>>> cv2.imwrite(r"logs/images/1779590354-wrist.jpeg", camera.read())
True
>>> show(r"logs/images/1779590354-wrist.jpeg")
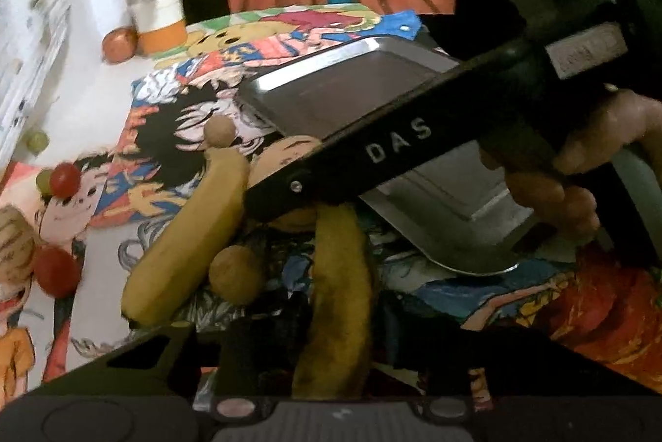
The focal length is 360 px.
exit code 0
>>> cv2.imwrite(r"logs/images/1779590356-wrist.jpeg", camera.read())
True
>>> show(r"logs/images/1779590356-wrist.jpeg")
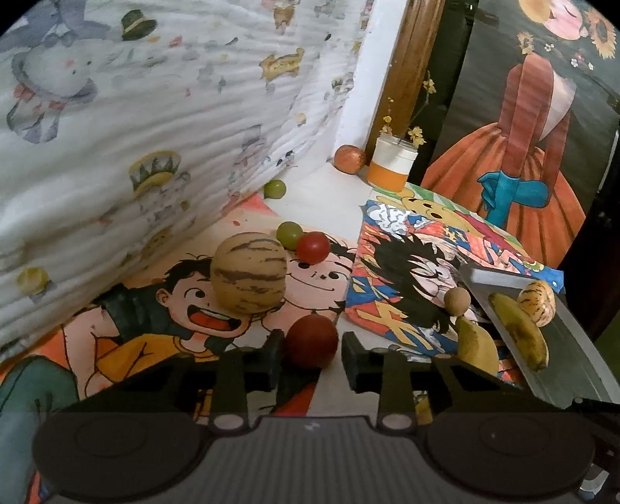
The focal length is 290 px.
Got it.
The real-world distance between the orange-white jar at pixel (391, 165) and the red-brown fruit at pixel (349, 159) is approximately 8.9 cm.
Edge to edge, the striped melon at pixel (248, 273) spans 4.6 cm.
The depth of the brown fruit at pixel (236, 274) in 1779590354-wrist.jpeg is 16.0 cm.
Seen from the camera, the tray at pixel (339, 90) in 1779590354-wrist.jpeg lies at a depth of 33.0 cm.
